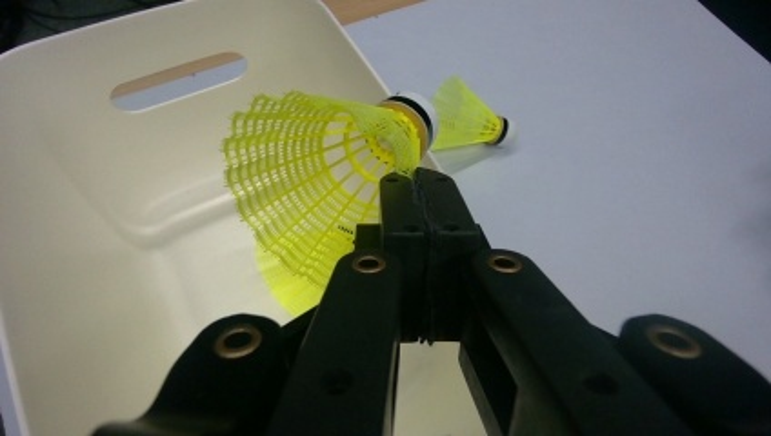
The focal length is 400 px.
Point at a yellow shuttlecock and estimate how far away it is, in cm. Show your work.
Pixel: (471, 124)
Edge pixels: (465, 85), (470, 143)
Size in pixels = √((470 - 465)² + (143 - 85)²) = 58 px
True size ≈ 4.9 cm
Depth = focal length · true size / size in pixels = 400 · 4.9 / 58 = 33.8 cm
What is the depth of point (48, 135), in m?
0.22
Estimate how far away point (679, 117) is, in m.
0.42
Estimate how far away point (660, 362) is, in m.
0.06
